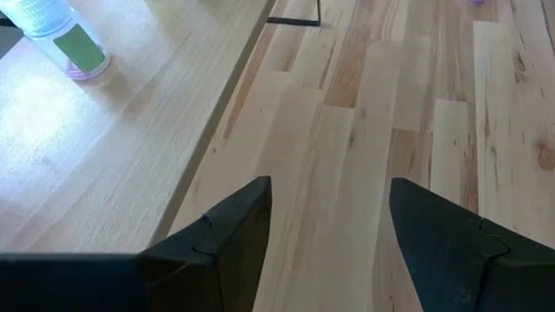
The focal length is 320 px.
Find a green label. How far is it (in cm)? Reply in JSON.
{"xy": [84, 52], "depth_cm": 21.4}
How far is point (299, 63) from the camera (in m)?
0.417
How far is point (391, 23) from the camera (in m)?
0.440
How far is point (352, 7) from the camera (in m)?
0.467
